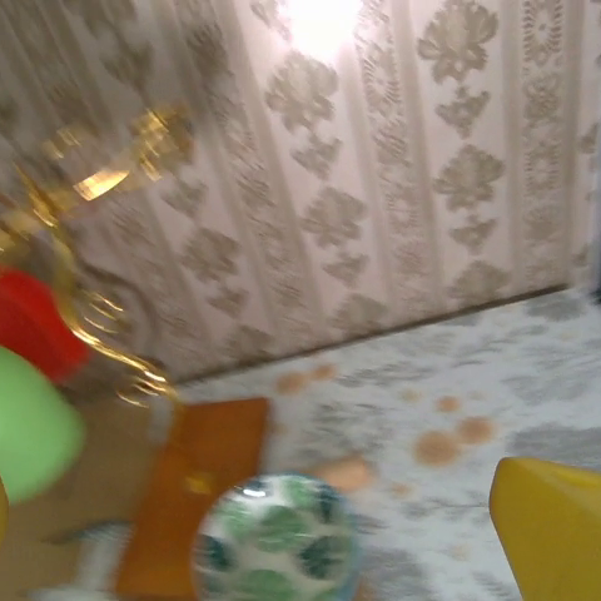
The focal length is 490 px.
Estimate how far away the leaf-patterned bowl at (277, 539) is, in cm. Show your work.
Actual size ≈ 12.1 cm
Opposite edges: (198, 537), (356, 537)
Size in pixels = 356 − 198 = 158 px
Distance from the camera = focal length × actual size ÷ size in pixels = 490 × 12.1 ÷ 158 = 37.5 cm
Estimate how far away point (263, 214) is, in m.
0.518
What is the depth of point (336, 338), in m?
0.609
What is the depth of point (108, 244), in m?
0.540
